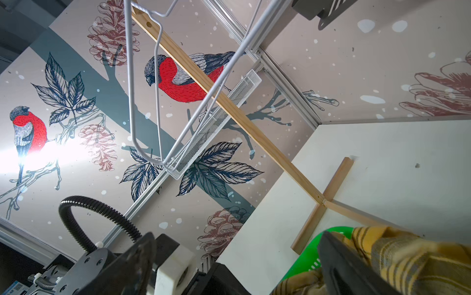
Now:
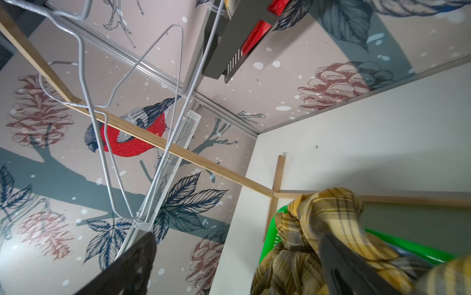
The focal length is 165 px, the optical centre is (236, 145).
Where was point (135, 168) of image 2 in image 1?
[181, 115]
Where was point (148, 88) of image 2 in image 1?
[214, 33]
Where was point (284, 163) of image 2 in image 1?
[349, 169]
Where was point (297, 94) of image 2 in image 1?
[409, 83]
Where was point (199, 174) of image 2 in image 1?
[239, 144]
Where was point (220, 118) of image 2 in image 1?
[280, 91]
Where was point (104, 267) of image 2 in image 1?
[134, 194]
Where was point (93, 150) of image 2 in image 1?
[149, 84]
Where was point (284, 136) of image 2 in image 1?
[360, 136]
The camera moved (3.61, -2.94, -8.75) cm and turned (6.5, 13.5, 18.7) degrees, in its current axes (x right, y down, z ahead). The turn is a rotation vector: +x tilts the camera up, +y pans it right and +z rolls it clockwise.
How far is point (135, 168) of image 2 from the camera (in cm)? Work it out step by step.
Same point in image 1: (181, 115)
Lens distortion: small
With the camera's turn undone = (181, 115) rotated by (-6.5, -13.5, -18.7) degrees = (130, 159)
Shift in y = 159 - 168 = -9 px, too small to triangulate
Estimated depth: about 67.7 cm
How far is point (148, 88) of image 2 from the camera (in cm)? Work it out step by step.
Same point in image 1: (214, 33)
Lens distortion: small, but non-square pixels can throw off triangulation
Estimated depth: about 72.7 cm
